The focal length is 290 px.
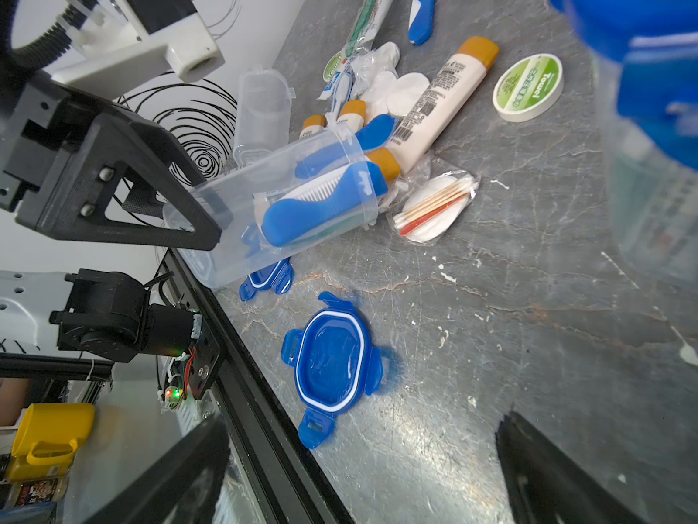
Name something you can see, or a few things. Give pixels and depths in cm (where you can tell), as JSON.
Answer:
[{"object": "toiletry kit", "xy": [316, 208], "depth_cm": 20.7}, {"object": "loose bottle", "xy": [446, 99], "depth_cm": 23.4}, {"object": "tilted clear jar", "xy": [234, 213]}]

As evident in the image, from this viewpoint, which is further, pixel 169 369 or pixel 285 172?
pixel 169 369

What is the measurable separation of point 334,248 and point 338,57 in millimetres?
278

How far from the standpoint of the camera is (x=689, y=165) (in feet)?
0.19

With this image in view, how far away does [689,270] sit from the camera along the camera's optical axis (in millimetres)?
112

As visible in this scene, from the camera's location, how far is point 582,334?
15.1cm

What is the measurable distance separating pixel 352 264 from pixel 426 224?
0.09 meters

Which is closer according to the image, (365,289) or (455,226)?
(455,226)

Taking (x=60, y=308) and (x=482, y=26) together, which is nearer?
(x=482, y=26)

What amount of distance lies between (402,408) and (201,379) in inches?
11.42

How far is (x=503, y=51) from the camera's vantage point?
241 mm

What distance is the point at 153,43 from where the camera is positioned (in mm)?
171

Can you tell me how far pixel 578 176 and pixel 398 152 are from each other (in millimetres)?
126

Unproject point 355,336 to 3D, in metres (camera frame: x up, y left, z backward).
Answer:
(-0.059, -0.006, -0.248)

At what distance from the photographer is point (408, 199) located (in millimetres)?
236

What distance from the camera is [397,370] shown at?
0.22 m

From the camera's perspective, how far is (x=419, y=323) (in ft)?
0.71

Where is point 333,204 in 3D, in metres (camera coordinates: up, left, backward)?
(0.038, 0.011, -0.206)
